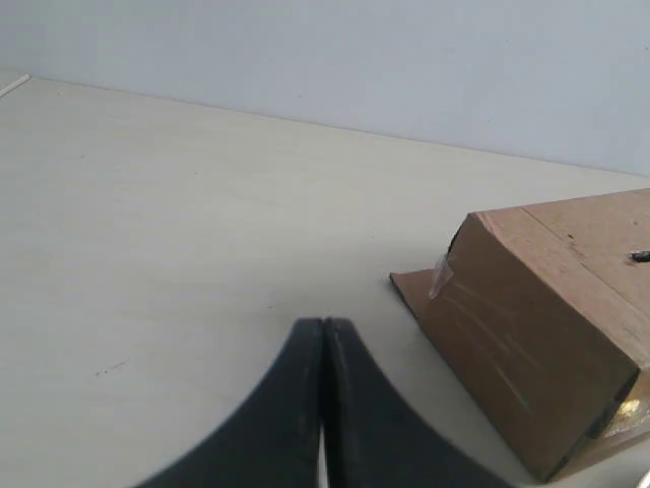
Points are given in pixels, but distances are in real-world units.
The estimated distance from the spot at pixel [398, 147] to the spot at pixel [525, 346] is 40.4 cm.
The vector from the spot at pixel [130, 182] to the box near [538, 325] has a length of 38.6 cm.
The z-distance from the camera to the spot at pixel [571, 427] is 26.9 cm.
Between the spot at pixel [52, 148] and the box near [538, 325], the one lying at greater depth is the spot at pixel [52, 148].
